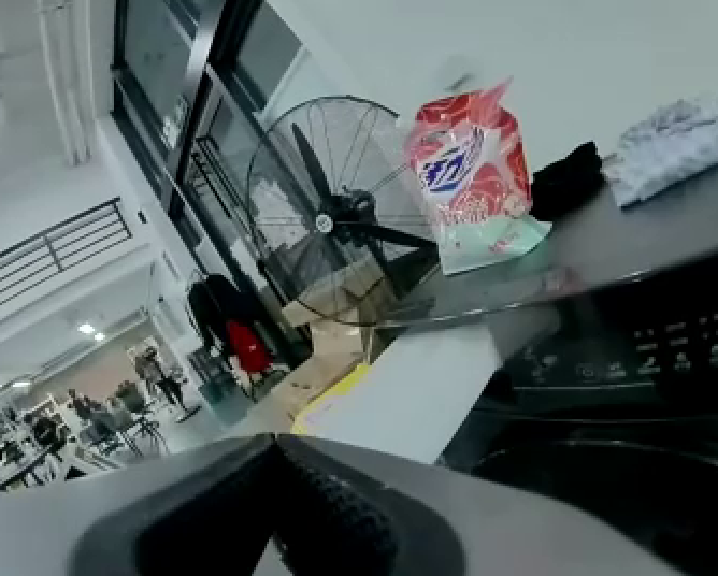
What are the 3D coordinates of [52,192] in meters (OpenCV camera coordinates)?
(-4.839, -1.599, 3.629)

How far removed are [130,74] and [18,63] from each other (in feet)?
5.102

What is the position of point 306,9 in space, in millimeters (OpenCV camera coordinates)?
(-146, -1093, 1034)

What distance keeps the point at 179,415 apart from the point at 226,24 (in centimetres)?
479.5

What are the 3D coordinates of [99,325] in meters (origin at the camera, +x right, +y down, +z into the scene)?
(-4.293, 0.671, 4.313)

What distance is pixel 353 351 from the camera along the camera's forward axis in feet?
5.333

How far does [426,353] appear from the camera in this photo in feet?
1.400

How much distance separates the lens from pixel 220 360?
327.0 cm

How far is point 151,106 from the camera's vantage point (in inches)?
121.25

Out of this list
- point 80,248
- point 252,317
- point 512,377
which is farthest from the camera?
point 80,248

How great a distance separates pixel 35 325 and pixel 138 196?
2624mm

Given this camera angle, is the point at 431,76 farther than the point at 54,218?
No

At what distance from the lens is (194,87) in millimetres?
2054

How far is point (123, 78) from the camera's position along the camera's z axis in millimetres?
2979

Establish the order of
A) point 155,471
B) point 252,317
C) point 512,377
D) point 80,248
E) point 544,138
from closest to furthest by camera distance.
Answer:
point 155,471, point 512,377, point 544,138, point 252,317, point 80,248

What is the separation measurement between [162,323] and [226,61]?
4158 millimetres

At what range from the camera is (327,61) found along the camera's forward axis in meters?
1.104

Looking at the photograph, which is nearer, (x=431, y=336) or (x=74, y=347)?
(x=431, y=336)

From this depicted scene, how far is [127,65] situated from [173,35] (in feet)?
5.237

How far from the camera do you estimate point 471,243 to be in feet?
1.485

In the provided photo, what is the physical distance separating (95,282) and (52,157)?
2500mm

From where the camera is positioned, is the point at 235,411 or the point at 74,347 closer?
the point at 235,411

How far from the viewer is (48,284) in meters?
3.417
